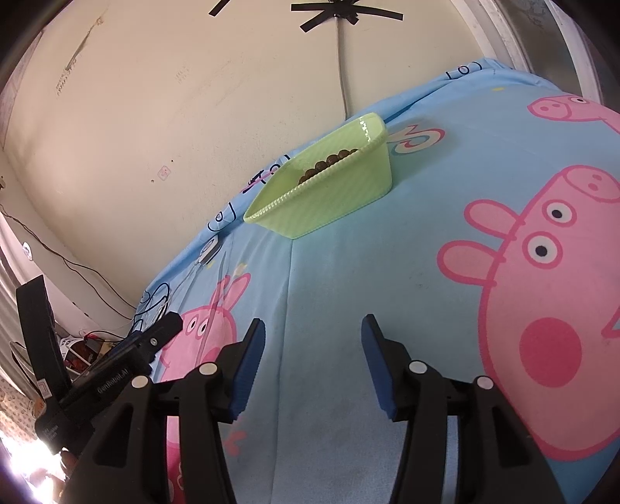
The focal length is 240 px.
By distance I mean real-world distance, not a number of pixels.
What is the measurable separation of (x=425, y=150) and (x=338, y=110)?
0.243 m

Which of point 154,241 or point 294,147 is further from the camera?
point 154,241

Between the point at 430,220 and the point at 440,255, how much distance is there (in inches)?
1.42

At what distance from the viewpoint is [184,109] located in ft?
1.167

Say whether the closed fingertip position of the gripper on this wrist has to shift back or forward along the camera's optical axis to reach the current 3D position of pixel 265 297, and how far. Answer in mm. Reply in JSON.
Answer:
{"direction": "forward", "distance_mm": 97}

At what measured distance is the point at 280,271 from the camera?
24.0cm

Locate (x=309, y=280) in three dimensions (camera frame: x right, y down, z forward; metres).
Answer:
(-0.002, 0.013, 0.198)

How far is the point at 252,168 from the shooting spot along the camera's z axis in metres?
0.454

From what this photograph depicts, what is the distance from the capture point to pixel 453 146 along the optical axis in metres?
0.190

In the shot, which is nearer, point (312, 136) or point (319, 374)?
point (319, 374)

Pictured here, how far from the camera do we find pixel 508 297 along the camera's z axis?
0.086 m

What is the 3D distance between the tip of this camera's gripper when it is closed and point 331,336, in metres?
0.022

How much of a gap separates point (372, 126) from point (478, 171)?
0.539 ft

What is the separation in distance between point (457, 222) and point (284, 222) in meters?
0.164

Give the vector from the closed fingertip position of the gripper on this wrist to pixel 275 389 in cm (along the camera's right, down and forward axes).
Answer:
(-2.5, 4.6, 1.2)

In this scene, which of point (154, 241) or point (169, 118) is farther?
point (154, 241)

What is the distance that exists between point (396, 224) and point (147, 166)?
21.64 inches

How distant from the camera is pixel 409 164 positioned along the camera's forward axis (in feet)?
0.724

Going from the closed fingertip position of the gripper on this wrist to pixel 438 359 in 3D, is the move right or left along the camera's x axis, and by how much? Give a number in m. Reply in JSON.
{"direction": "right", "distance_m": 0.058}

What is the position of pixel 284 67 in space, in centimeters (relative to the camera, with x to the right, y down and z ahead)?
(-5.1, -36.3, 32.4)

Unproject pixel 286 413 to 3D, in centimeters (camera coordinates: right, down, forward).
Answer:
(-1.6, 9.0, 12.4)

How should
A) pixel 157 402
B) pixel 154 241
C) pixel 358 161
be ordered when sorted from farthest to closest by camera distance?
pixel 154 241
pixel 358 161
pixel 157 402

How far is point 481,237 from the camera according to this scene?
11.6 centimetres

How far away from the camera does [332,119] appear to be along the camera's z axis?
15.48 inches

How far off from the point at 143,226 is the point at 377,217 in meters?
0.608

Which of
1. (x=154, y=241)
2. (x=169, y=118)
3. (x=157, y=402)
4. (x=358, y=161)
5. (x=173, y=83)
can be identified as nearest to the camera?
(x=157, y=402)

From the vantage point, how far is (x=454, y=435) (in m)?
0.065
